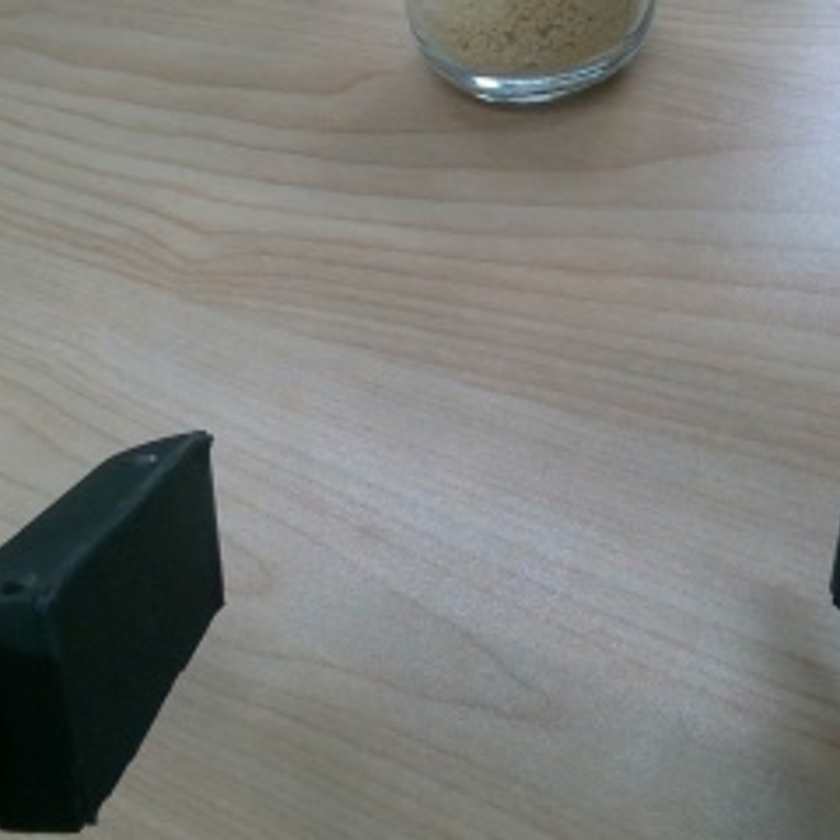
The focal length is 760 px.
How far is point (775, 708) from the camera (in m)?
0.106
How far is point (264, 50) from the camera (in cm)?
21.3
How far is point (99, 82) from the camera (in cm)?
21.4
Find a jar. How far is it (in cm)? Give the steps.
Position in the image: (519, 50)
Edge pixels: (421, 52), (635, 52)
Span in the image = 635 - 421 = 214 px
Physical span: about 5.0 cm
Distance = focal length * physical span / span in the image = 760 * 5.0 / 214 = 17.8 cm
